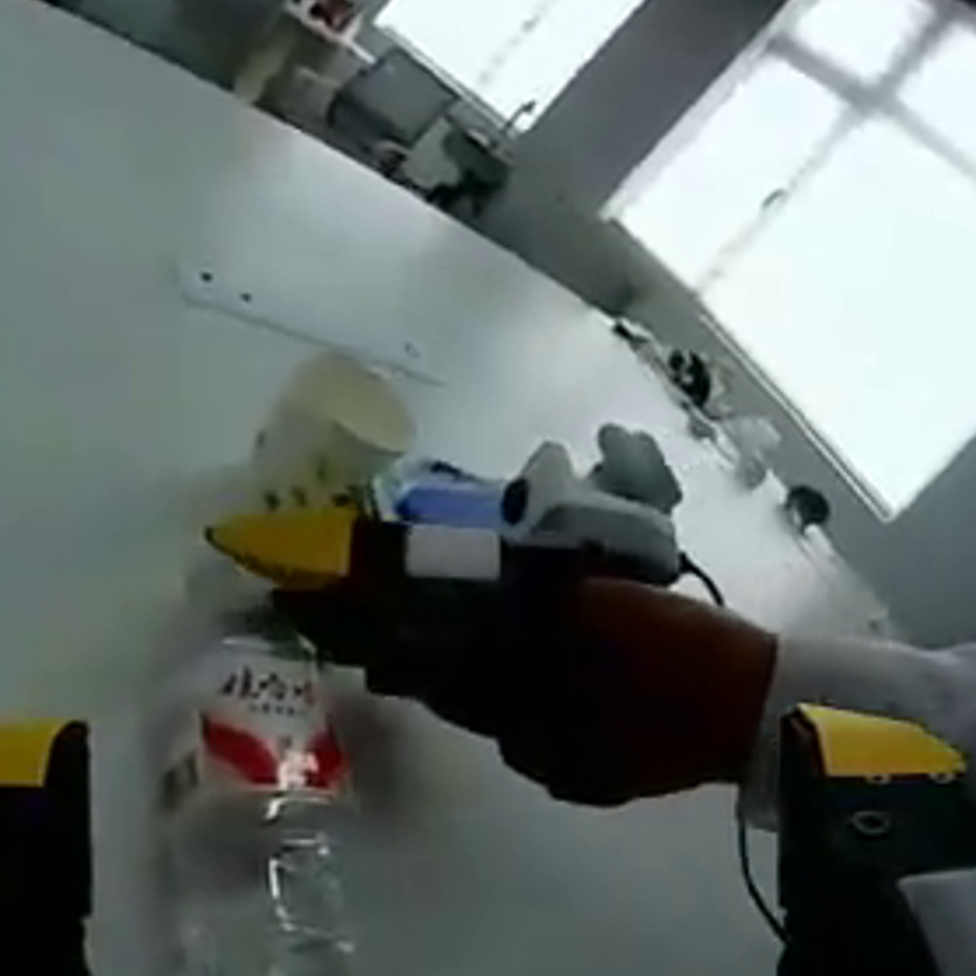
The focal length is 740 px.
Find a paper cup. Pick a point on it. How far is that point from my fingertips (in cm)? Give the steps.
Where the fingertips would meet: pixel (420, 685), depth: about 12.4 cm
Paper cup: pixel (337, 425), depth: about 31.5 cm
Ahead = object depth - fingertip depth = 31.5 - 12.4 = 19.1 cm
Right of the fingertips: about -3.9 cm
Down from the fingertips: about -4.0 cm
Distance = sqrt(ahead^2 + right^2 + down^2) = sqrt(19.1^2 + (-3.9)^2 + (-4.0)^2) = 19.9 cm
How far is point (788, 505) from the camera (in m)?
1.644
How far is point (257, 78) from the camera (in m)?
3.375
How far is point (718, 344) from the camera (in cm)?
261.6
